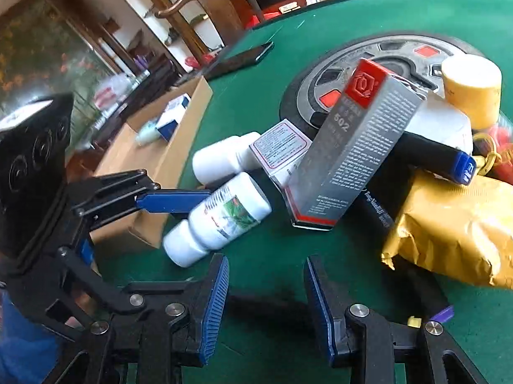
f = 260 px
Side to side, the width of the white container near (x=239, y=204) is about 3 cm.
Between the gold pouch near (x=481, y=234) and the box near (x=366, y=121), the one more in the foreground is the gold pouch.
